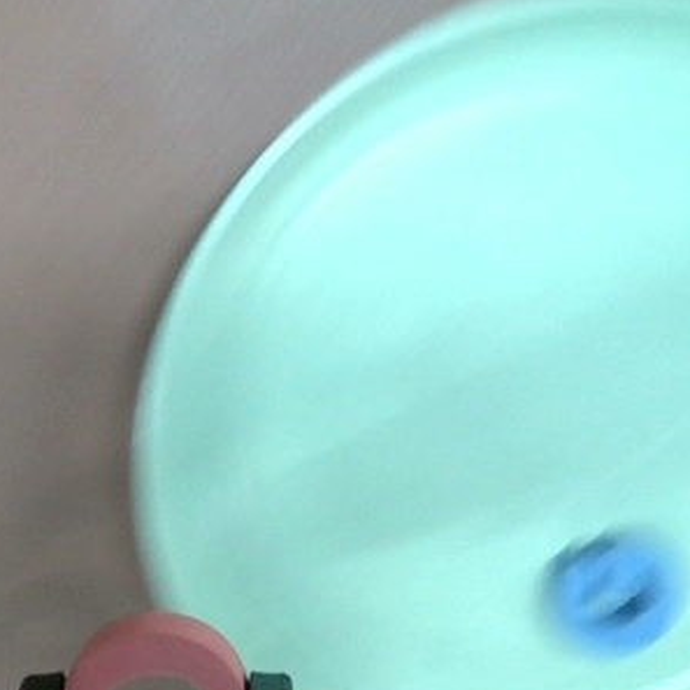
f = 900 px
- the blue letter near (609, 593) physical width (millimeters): 34
